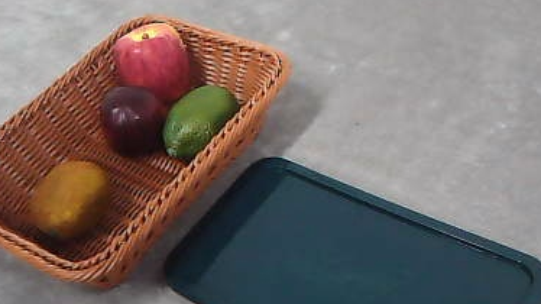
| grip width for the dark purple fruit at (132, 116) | 52 mm |
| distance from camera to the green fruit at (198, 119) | 557 mm |
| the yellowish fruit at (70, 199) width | 58 mm |
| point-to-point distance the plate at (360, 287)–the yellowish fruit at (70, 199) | 243 mm |
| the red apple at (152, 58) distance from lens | 595 mm |
